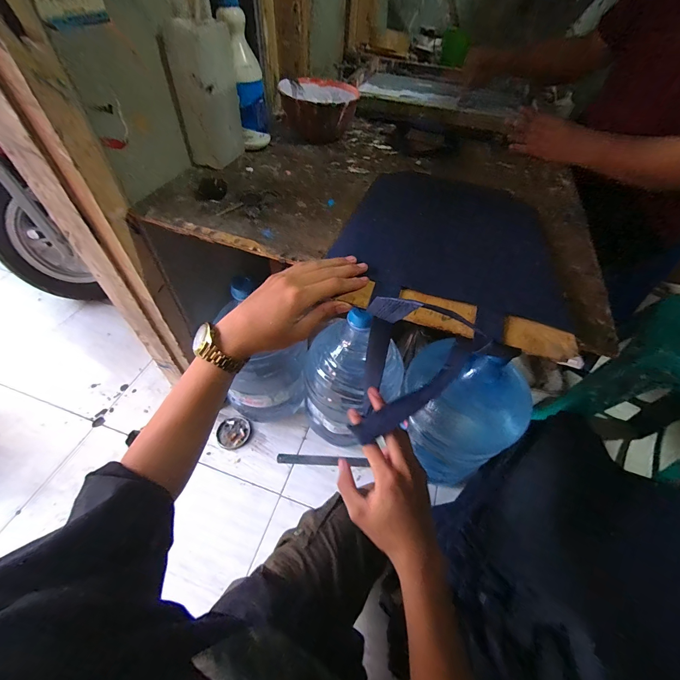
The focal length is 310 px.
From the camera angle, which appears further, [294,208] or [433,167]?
[433,167]

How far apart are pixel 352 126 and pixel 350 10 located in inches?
41.68

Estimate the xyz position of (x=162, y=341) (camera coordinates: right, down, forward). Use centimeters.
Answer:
(-40.7, 0.4, 71.7)

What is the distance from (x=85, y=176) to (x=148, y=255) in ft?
0.51

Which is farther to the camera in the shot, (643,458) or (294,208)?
(643,458)

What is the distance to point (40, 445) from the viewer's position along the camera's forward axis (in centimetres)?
88.4

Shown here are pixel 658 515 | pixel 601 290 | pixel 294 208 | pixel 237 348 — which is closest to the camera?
pixel 237 348

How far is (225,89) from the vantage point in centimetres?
52.4

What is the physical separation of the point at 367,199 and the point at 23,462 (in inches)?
45.61

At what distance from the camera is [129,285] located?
577 millimetres

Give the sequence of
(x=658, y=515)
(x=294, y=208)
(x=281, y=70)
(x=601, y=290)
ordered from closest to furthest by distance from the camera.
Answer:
1. (x=601, y=290)
2. (x=294, y=208)
3. (x=658, y=515)
4. (x=281, y=70)

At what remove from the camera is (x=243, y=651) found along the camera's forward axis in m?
0.27

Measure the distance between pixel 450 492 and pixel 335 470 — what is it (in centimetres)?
31.5

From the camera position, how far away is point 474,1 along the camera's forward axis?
146.9 cm

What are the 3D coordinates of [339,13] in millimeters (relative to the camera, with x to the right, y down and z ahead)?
(-3, -1040, 994)

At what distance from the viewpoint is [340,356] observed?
69.5 cm

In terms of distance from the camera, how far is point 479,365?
0.61 metres

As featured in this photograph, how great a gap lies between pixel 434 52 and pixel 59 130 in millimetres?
1300

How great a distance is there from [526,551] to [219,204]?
2.442ft

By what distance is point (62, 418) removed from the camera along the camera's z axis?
0.94 m

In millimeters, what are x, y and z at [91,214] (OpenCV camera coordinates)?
(-370, -186, 465)

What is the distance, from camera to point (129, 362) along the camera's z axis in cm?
121.9

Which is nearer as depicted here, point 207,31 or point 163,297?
point 207,31
